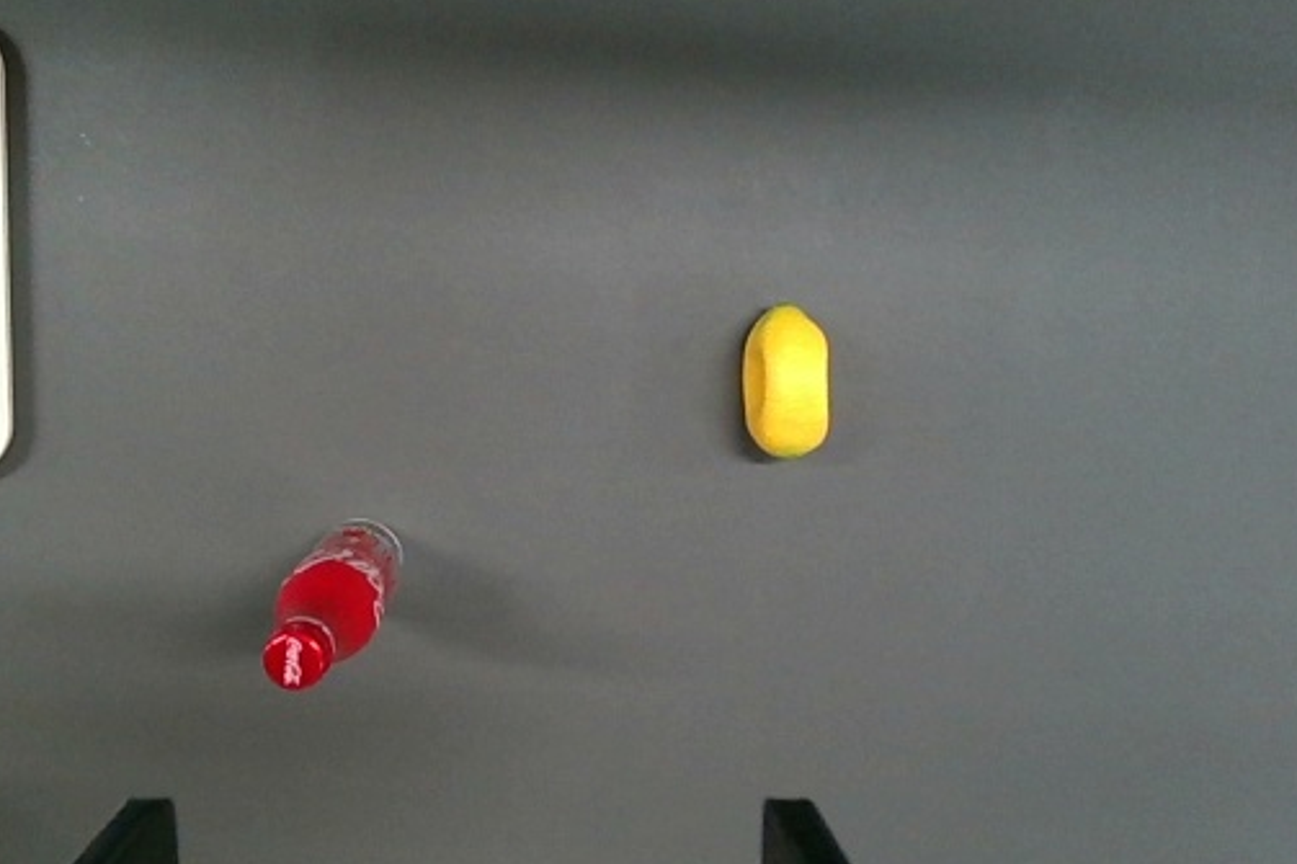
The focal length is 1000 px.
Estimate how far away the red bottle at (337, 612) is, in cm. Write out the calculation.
Physical size ≈ 5.3 cm
Endpoints: (294, 569), (367, 642)
Size in the image = √((367 − 294)² + (642 − 569)²) = 103 px
Depth = focal length × physical size ÷ size in the image = 1000 × 5.3 ÷ 103 = 51.5 cm
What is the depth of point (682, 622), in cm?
62.0
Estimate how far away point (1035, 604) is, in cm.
62.1
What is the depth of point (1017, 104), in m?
0.576
